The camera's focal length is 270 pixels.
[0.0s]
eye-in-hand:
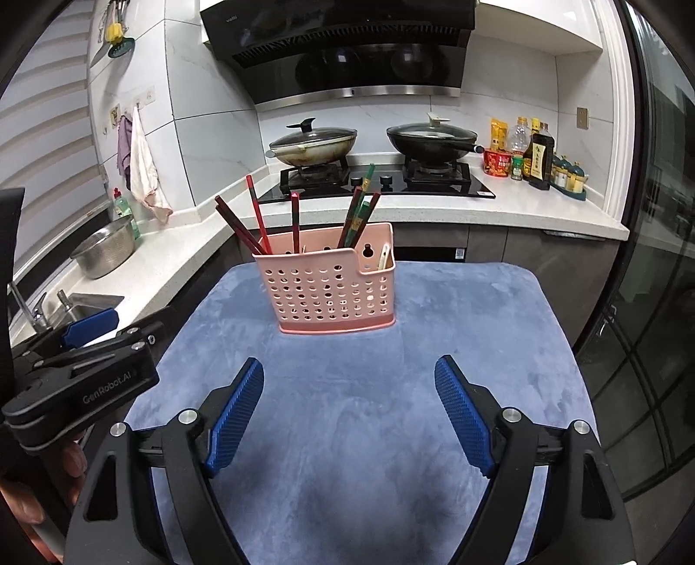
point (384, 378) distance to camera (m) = 0.340
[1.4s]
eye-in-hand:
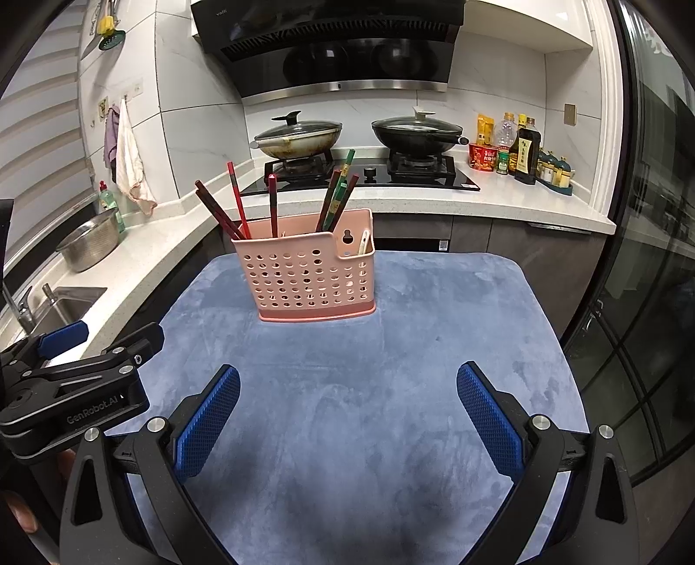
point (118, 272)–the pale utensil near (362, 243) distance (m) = 0.588
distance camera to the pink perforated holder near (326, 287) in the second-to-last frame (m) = 0.364
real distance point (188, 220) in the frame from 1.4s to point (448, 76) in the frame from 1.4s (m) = 1.094
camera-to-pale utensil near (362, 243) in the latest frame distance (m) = 0.387
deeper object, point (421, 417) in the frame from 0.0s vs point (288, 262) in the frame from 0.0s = point (288, 262) in the frame from 0.0s
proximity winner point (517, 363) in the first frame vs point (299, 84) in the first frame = point (517, 363) in the first frame
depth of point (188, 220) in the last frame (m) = 0.677
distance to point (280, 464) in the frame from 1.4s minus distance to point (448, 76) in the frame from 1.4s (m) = -0.523
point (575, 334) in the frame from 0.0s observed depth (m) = 0.838
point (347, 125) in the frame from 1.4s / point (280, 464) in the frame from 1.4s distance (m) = 1.221
